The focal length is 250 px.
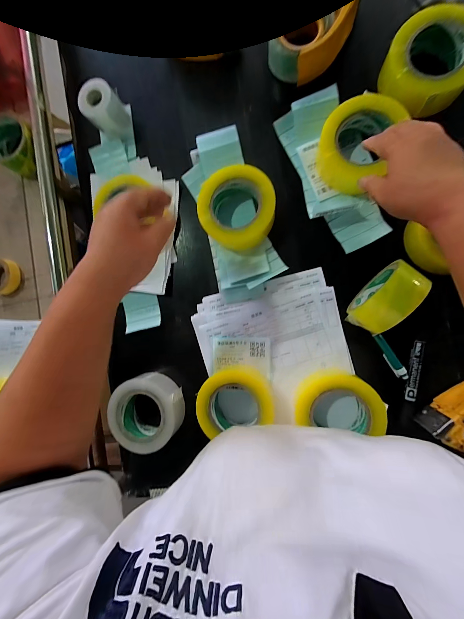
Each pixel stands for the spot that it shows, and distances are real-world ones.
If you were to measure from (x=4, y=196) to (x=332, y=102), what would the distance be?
65.8 centimetres

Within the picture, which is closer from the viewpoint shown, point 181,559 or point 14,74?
point 181,559

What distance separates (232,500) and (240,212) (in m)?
0.423

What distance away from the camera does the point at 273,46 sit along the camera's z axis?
1.360 ft

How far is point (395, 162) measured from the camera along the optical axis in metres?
0.276

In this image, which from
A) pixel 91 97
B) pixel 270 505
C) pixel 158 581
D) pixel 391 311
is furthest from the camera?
pixel 91 97

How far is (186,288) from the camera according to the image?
48.4cm

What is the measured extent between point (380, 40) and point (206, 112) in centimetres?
32.0

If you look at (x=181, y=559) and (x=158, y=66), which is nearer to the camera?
(x=181, y=559)

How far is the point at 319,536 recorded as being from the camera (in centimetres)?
18.0

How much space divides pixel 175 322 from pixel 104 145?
1.310 feet

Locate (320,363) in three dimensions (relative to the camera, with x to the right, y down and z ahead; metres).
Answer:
(0.153, 0.094, 0.433)

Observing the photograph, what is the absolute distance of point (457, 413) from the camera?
13.90 inches

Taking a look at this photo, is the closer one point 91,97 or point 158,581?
point 158,581

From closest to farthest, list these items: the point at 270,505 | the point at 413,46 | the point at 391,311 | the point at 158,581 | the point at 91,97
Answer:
the point at 158,581
the point at 270,505
the point at 391,311
the point at 413,46
the point at 91,97

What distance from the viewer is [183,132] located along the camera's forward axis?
18.99 inches

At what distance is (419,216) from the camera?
26.4cm

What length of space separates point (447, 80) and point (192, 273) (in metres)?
0.480

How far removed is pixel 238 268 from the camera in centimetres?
45.2

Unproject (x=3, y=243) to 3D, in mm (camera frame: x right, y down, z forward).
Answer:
(-478, -138, 524)

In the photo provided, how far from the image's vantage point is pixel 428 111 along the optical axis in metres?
0.395

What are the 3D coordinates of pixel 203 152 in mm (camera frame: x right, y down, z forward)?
(-53, -286, 457)
